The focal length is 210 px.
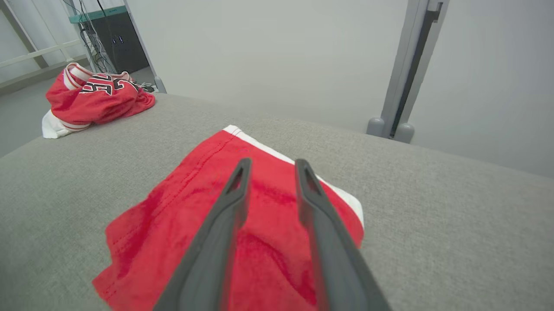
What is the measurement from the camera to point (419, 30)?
16.43 inches

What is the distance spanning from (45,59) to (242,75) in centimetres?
343.0

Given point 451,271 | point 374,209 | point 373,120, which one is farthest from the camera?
point 373,120

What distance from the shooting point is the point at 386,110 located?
1.734 ft

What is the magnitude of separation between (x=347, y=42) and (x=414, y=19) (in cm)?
13.5

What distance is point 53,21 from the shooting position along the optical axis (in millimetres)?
2357

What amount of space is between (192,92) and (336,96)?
63.2 centimetres

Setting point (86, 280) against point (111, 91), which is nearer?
point (86, 280)

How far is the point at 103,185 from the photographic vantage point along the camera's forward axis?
0.819 ft

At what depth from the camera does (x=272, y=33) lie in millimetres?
570

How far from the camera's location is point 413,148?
0.940 ft

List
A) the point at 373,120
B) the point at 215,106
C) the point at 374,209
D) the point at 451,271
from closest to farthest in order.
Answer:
the point at 451,271 → the point at 374,209 → the point at 215,106 → the point at 373,120

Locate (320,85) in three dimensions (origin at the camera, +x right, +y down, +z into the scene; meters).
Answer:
(0.122, -0.187, 0.581)

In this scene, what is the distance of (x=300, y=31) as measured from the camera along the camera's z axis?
20.76 inches

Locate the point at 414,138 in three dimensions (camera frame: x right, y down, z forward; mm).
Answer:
(351, -37, 529)

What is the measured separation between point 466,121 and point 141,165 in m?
0.625

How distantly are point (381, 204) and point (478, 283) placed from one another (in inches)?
3.43

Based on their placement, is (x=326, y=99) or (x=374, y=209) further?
(x=326, y=99)

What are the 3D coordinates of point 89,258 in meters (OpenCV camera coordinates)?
(-0.165, 0.094, 0.179)

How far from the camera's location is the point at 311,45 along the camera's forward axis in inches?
20.98

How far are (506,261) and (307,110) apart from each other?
0.546m

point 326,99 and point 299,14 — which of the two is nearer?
point 299,14

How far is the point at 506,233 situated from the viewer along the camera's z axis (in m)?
0.170
